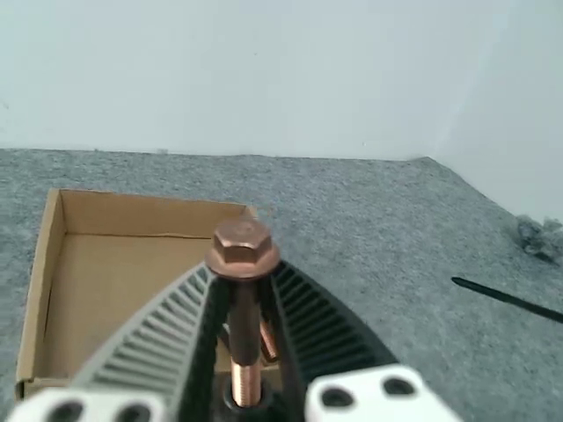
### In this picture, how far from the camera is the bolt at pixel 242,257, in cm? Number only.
11.0

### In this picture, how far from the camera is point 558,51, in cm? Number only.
49.2

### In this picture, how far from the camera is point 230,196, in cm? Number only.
37.4

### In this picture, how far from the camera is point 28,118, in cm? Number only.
36.6

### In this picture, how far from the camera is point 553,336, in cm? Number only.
32.6

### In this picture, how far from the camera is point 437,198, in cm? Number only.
48.7

